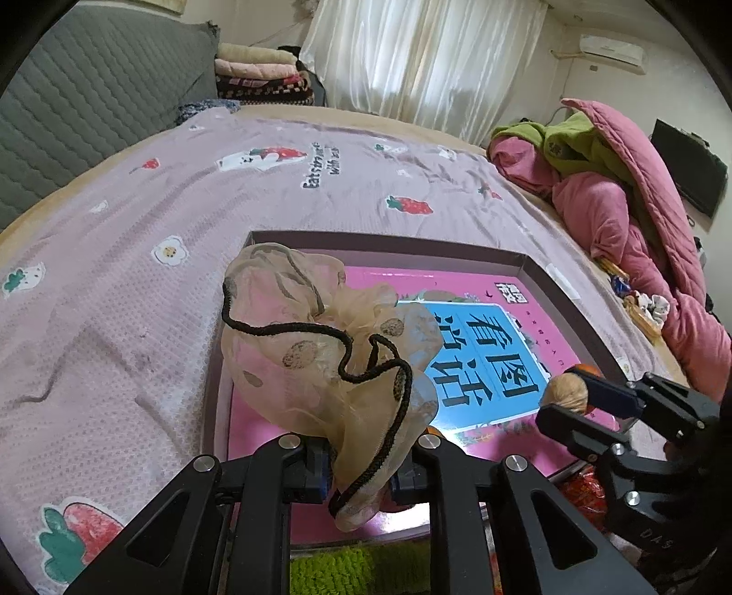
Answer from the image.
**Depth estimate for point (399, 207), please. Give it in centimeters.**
37.5

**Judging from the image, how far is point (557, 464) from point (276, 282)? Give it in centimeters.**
19.9

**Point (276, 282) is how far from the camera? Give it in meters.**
0.095

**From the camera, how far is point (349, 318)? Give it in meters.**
0.102

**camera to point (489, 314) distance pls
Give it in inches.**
9.4

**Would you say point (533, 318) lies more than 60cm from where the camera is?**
nope

